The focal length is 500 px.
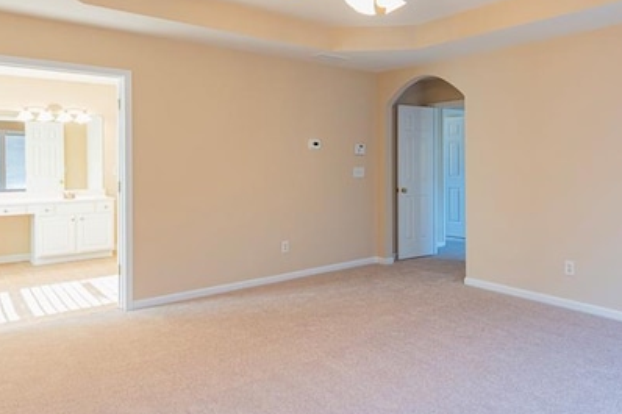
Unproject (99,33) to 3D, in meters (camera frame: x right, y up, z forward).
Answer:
(-1.82, 1.51, 4.34)

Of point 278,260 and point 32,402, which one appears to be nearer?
point 32,402

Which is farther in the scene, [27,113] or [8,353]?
[27,113]

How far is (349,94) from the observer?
6.09m

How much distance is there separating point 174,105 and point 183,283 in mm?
1711

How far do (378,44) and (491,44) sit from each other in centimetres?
111

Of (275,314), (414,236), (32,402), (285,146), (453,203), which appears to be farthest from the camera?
(453,203)

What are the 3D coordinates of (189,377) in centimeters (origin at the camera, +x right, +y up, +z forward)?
(-73, -103, 321)

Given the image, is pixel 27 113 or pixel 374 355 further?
pixel 27 113

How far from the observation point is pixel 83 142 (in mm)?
7369

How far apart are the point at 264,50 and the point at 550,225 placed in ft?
10.8

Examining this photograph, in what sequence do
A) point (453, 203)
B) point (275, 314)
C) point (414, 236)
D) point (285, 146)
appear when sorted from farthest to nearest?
point (453, 203)
point (414, 236)
point (285, 146)
point (275, 314)

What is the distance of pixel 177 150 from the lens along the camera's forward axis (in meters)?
4.84

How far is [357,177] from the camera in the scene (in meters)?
6.27

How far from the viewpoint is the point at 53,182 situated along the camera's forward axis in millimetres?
7220

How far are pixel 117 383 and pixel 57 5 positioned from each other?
8.81ft

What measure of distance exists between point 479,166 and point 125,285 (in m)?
3.65

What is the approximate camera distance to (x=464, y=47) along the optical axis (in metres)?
4.82

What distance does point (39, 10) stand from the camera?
3824 millimetres

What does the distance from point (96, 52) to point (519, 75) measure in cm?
392

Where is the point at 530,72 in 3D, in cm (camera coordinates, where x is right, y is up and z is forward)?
(212, 130, 461)

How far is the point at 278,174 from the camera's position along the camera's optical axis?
18.3ft

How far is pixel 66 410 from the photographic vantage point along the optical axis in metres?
2.84
